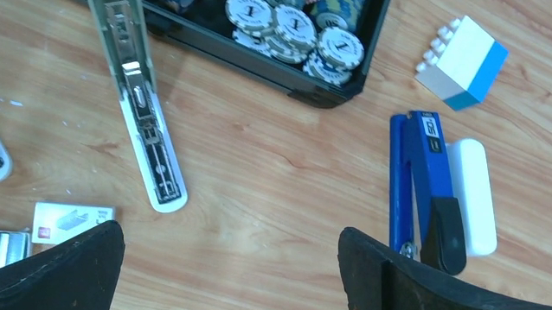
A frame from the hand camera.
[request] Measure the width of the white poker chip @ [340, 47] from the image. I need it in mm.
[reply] Maybe 39 mm.
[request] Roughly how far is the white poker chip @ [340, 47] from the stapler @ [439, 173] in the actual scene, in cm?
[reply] 13.4 cm or so.
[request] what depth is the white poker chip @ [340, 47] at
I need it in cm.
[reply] Maybe 30.0 cm.
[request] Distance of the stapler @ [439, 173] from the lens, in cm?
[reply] 31.1 cm from the camera.
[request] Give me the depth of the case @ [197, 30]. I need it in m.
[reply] 0.272 m from the camera.
